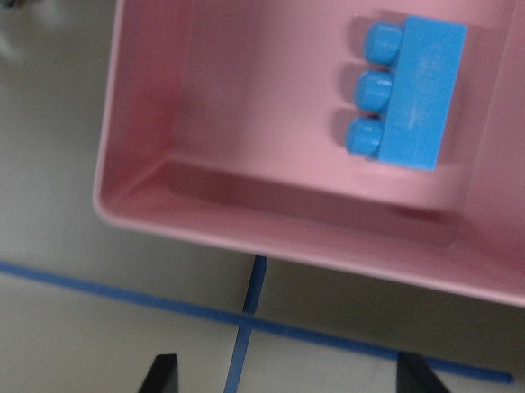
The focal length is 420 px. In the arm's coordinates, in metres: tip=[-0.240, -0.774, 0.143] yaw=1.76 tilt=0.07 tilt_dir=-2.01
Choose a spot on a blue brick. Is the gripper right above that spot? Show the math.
Blue brick: pixel (410, 93)
Where the gripper would land: (286, 275)
Gap right in the picture ~ 0.080 m
Gap up in the picture ~ 0.125 m
Picture right, in the arm's axes = (cos(yaw), sin(yaw)) = (cos(1.76), sin(1.76)) = (-0.188, 0.982)
Picture up, in the arm's axes = (-sin(yaw), cos(yaw)) = (-0.982, -0.188)
Move = gap right * picture right + gap up * picture up = 0.080 * (-0.188, 0.982) + 0.125 * (-0.982, -0.188) = (-0.138, 0.055) m
Target = tip + move = (-0.240, -0.774) + (-0.138, 0.055) = (-0.378, -0.719) m
Length of the move = sqrt((-0.138)**2 + 0.055**2) = 0.149 m
Lined up (within 0.02 m)? 0.149 >= 0.02, so no
